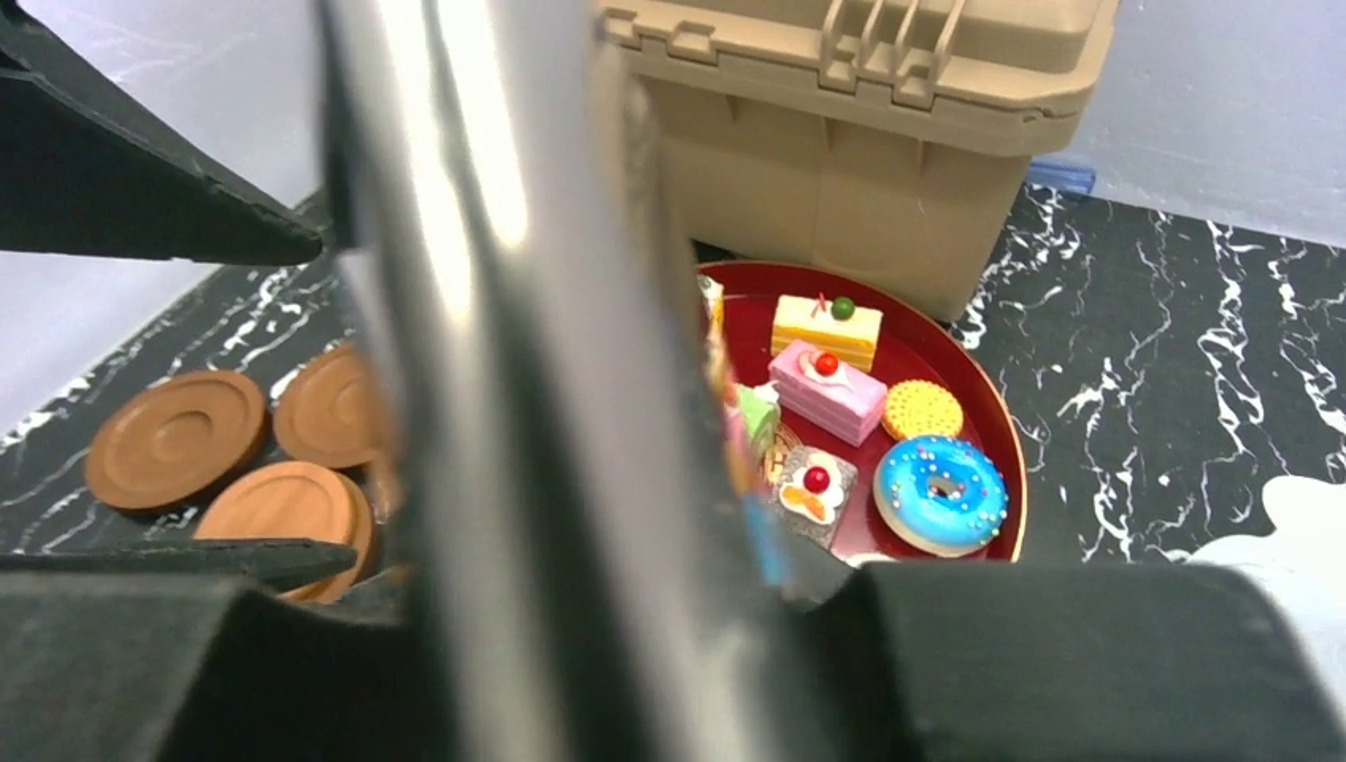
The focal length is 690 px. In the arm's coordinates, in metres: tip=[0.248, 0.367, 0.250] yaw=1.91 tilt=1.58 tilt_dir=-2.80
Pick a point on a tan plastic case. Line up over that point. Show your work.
Tan plastic case: at (862, 115)
Spot straight below the gripper: (703, 739)
Gap right in the image ~ 0.102 m
Gap up in the image ~ 0.254 m
Image right, in the arm's axes = (cos(yaw), sin(yaw)) = (cos(1.91), sin(1.91)) = (-0.333, 0.943)
Image up, in the arm's axes = (-sin(yaw), cos(yaw)) = (-0.943, -0.333)
Move = gap right * image right + gap up * image up = 0.102 * (-0.333, 0.943) + 0.254 * (-0.943, -0.333) = (-0.273, 0.012) m
Goal = tip + move = (0.248, 0.367) + (-0.273, 0.012) = (-0.025, 0.379) m
Distance to move = sqrt((-0.273)**2 + 0.012**2) = 0.273 m
Lined up before the move (within 0.02 m)? 0.273 >= 0.02, so no
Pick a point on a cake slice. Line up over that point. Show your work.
Cake slice: at (829, 389)
Spot straight below the gripper: (703, 739)
Gap right in the image ~ 0.081 m
Gap up in the image ~ 0.174 m
Image right, in the arm's axes = (cos(yaw), sin(yaw)) = (cos(1.91), sin(1.91)) = (-0.333, 0.943)
Image up, in the arm's axes = (-sin(yaw), cos(yaw)) = (-0.943, -0.333)
Move = gap right * image right + gap up * image up = 0.081 * (-0.333, 0.943) + 0.174 * (-0.943, -0.333) = (-0.191, 0.018) m
Goal = tip + move = (0.248, 0.367) + (-0.191, 0.018) = (0.057, 0.385) m
Distance to move = sqrt((-0.191)**2 + 0.018**2) = 0.192 m
Lined up before the move (within 0.02 m)? 0.192 >= 0.02, so no
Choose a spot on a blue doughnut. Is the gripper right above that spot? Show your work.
Blue doughnut: at (937, 480)
Spot straight below the gripper: (703, 739)
Gap right in the image ~ 0.131 m
Gap up in the image ~ 0.115 m
Image right, in the arm's axes = (cos(yaw), sin(yaw)) = (cos(1.91), sin(1.91)) = (-0.333, 0.943)
Image up, in the arm's axes = (-sin(yaw), cos(yaw)) = (-0.943, -0.333)
Move = gap right * image right + gap up * image up = 0.131 * (-0.333, 0.943) + 0.115 * (-0.943, -0.333) = (-0.152, 0.085) m
Goal = tip + move = (0.248, 0.367) + (-0.152, 0.085) = (0.096, 0.452) m
Distance to move = sqrt((-0.152)**2 + 0.085**2) = 0.174 m
Lined up (within 0.02 m)? 0.174 >= 0.02, so no
